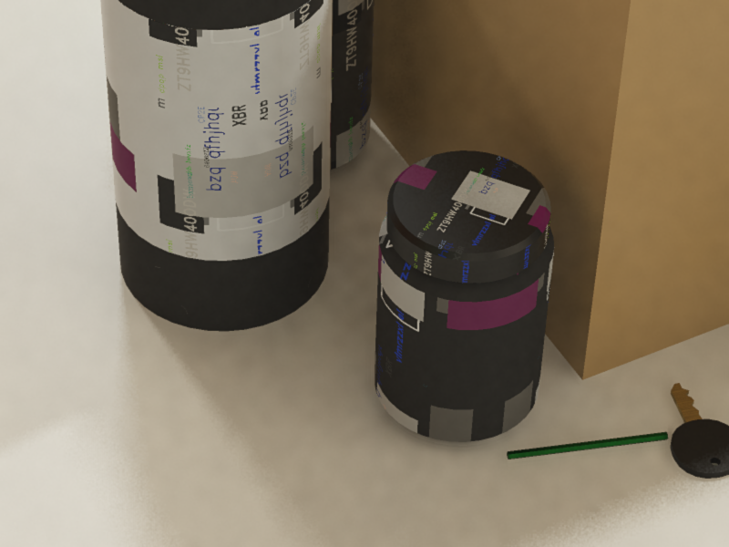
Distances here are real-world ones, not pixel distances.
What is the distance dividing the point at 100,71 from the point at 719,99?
328mm

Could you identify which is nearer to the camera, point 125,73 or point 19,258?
point 125,73

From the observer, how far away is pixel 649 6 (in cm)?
78.9

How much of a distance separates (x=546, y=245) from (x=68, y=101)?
0.283 meters

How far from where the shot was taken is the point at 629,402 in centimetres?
90.6

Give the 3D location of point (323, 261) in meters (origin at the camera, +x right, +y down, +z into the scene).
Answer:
(-0.017, -0.005, 0.945)

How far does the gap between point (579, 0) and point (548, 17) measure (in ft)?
0.091

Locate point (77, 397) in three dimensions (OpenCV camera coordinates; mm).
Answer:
(-113, 49, 902)

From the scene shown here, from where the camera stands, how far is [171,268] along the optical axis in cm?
91.1

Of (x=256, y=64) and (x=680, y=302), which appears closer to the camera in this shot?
(x=256, y=64)

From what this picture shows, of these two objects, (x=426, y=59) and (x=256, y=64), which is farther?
(x=426, y=59)

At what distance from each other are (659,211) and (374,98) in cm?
19.3

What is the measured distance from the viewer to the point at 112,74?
868mm

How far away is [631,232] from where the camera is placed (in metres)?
0.868

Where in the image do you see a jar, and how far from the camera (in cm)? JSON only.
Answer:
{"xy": [462, 295], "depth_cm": 82.8}

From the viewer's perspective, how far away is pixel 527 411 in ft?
2.919

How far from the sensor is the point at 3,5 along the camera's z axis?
1.083m

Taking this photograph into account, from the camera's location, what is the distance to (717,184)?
0.874 m
